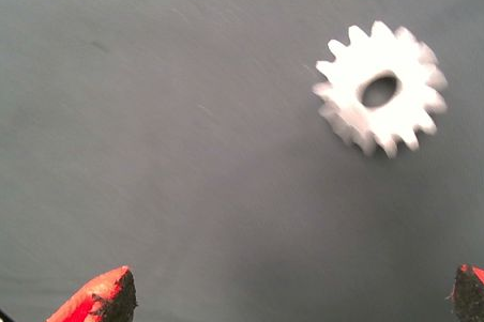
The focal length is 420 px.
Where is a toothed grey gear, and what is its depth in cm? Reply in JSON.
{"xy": [376, 56], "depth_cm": 14.3}
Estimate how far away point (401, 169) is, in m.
0.17
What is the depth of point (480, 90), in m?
0.16
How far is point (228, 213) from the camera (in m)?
0.19
